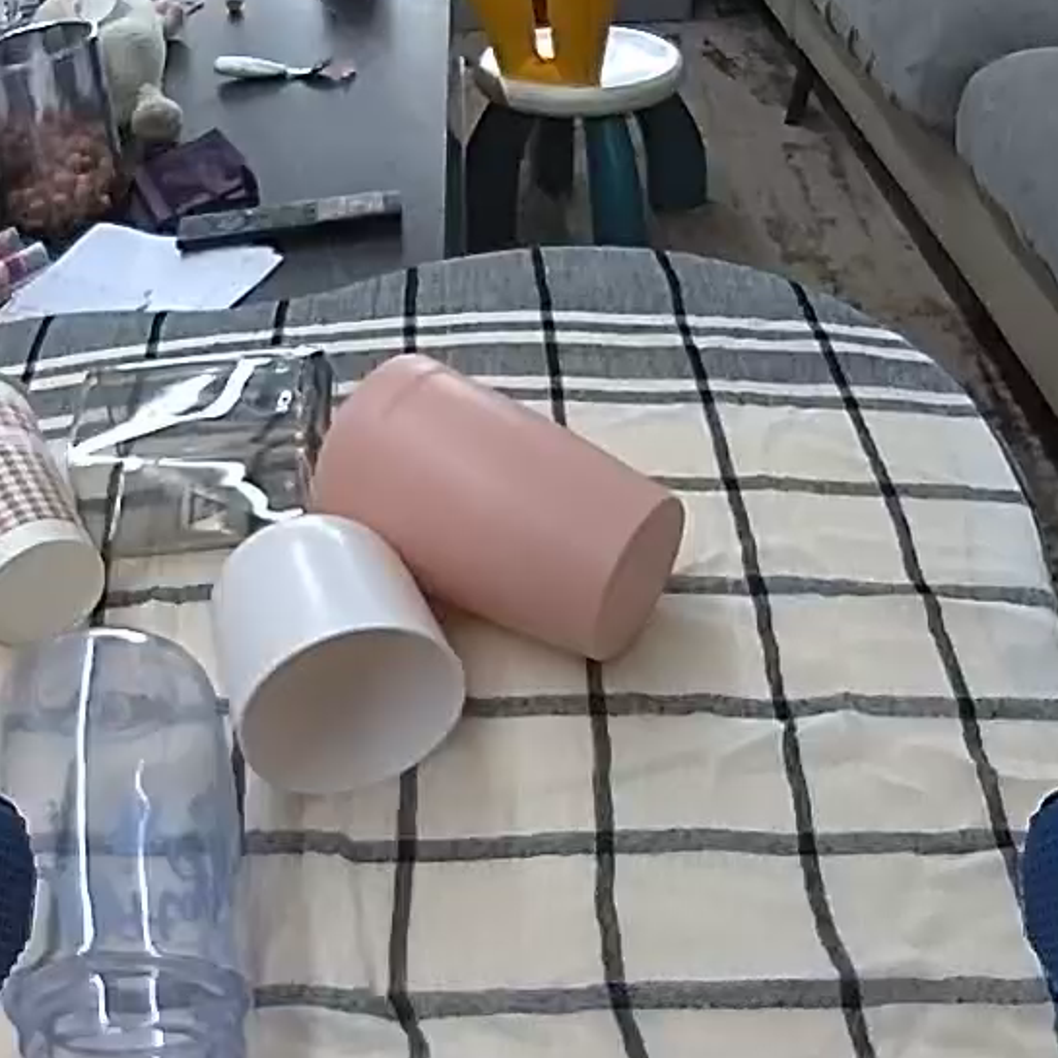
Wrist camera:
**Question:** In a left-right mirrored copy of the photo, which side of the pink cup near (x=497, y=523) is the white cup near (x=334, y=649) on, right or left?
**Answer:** right

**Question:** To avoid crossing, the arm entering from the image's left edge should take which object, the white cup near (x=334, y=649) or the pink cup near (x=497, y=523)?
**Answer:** the white cup

